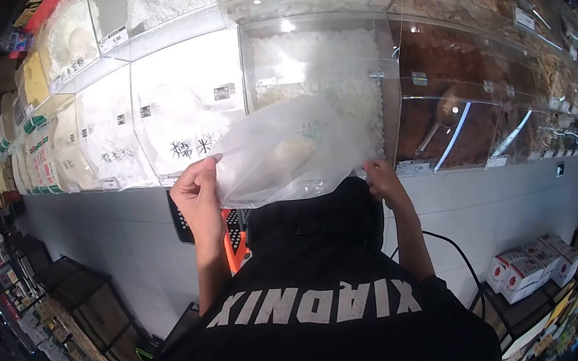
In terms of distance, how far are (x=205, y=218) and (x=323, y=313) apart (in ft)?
0.624

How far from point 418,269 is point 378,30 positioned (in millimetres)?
566

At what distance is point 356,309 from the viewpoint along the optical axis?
0.213 meters

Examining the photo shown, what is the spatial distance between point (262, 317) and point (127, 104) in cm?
65.1

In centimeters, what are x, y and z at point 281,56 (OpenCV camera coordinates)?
(-1.6, -31.8, 51.9)

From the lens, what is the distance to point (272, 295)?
0.245m

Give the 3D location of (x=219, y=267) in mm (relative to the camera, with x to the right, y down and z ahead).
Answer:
(-109, 140, 330)

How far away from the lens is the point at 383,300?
0.217 meters

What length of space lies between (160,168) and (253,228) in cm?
35.9

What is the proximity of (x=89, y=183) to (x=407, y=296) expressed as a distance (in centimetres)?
109.6

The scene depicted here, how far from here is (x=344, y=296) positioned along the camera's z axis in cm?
23.6

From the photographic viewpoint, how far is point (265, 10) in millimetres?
376

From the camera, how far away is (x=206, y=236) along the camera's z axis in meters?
0.297

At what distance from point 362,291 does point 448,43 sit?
595 millimetres

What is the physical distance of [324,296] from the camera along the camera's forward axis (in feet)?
0.799

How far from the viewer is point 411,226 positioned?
38.5 centimetres

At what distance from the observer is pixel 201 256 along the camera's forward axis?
0.309 m

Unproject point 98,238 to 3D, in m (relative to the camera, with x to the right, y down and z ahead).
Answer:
(-2.160, 0.688, 1.847)
